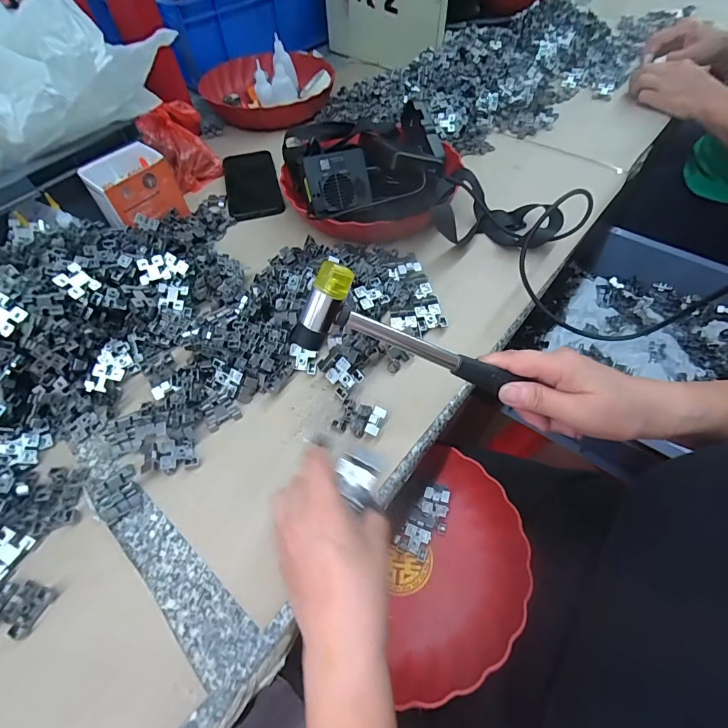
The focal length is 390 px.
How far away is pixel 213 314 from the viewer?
1.356 feet

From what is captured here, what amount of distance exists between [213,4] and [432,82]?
1.538 ft

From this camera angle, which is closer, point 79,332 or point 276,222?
point 79,332

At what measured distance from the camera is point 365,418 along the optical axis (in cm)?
36.1

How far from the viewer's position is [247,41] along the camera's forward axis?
2.774ft

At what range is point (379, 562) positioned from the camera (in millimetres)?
258

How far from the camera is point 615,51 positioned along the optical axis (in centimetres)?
81.4

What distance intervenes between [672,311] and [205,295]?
815mm

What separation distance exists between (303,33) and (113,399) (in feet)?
3.190

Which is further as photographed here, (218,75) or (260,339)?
(218,75)

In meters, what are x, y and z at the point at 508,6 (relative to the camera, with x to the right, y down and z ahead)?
(0.348, -0.861, 0.937)

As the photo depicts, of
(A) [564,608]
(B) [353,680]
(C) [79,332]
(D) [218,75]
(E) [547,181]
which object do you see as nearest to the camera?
(B) [353,680]

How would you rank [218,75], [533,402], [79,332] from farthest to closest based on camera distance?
[218,75] > [79,332] > [533,402]

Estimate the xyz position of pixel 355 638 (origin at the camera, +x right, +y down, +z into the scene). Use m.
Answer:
(-0.005, 0.159, 0.225)

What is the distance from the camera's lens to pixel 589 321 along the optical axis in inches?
28.65

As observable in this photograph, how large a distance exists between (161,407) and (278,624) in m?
0.223

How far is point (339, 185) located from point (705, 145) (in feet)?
2.391

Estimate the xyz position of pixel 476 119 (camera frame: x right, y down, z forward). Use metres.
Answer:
(0.196, -0.427, 0.678)

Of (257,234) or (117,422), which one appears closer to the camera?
(117,422)

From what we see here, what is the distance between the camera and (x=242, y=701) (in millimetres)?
263

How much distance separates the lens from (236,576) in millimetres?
304

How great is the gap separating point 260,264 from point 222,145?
308mm

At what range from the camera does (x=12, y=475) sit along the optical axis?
13.31 inches
